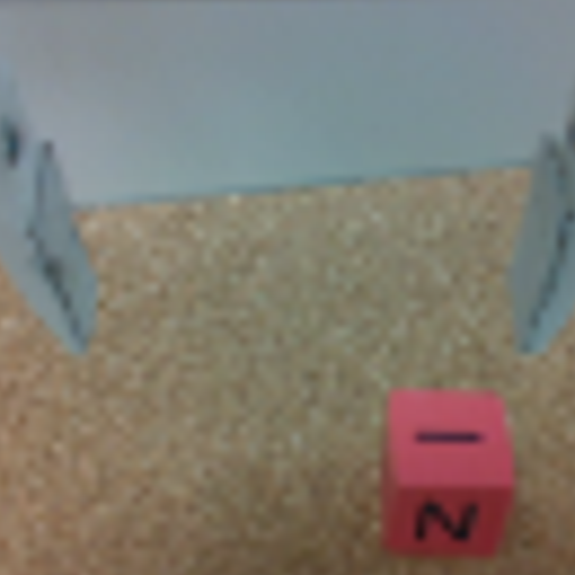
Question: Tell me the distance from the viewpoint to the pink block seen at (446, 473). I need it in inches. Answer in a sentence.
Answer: I'd say 10.3 in.

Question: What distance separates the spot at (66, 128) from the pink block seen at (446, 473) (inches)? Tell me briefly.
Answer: Somewhere around 9.0 in.

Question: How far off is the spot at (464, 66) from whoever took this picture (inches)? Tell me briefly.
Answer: Roughly 16.2 in.

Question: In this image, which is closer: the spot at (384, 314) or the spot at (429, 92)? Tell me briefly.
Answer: The spot at (384, 314), I think.

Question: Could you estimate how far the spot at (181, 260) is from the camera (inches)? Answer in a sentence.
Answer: I'd estimate 14.6 in.

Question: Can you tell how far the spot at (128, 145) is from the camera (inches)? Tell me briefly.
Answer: Close to 15.8 in.

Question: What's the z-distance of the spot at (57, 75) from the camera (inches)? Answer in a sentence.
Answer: I'd say 15.3 in.

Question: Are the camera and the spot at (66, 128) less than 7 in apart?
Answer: No

